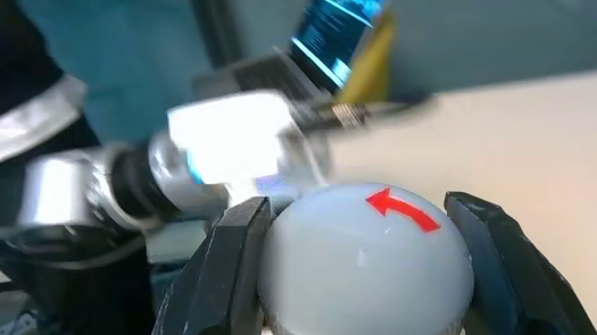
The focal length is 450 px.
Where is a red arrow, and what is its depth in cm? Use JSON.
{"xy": [386, 203], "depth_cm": 11.1}
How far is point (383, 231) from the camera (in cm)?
10.2
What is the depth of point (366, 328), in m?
0.090
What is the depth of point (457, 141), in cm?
62.4
